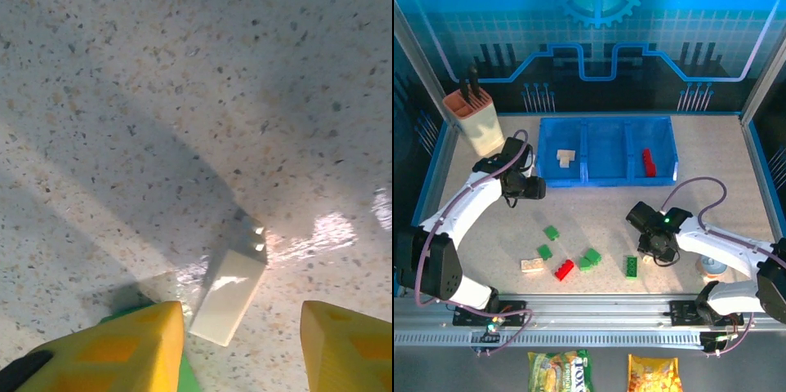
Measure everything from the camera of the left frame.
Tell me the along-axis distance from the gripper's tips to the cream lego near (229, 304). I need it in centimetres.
roughly 2.0 cm
